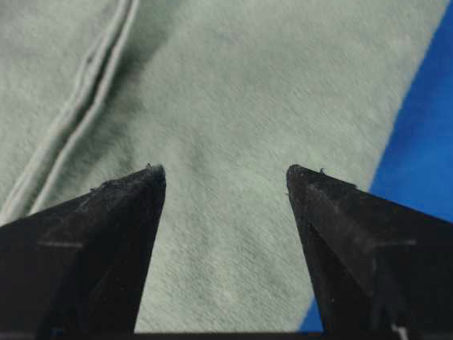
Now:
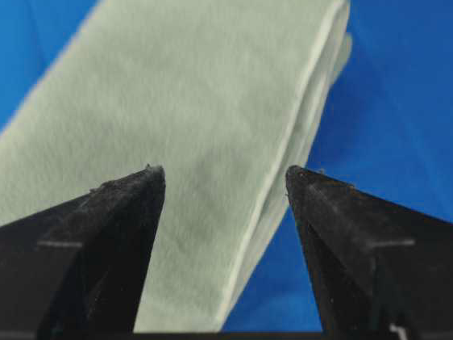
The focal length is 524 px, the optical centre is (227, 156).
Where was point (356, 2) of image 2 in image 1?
out of view
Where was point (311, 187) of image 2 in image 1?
on the gripper
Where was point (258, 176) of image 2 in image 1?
hidden
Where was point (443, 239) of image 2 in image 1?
on the gripper
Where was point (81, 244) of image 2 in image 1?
on the gripper
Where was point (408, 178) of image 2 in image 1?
out of view
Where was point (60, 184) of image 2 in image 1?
hidden
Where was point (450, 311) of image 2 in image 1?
on the gripper
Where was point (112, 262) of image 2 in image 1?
on the gripper
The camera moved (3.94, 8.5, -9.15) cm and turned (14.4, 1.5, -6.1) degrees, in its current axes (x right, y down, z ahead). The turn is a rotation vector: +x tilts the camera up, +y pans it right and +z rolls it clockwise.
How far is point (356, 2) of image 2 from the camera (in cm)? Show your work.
In image 1: out of view, so can't triangulate
Depth by eye ≈ 51.8 cm
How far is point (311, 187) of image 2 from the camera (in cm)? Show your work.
In image 1: it moves with the camera, so can't triangulate
Depth by eye ≈ 12.9 cm
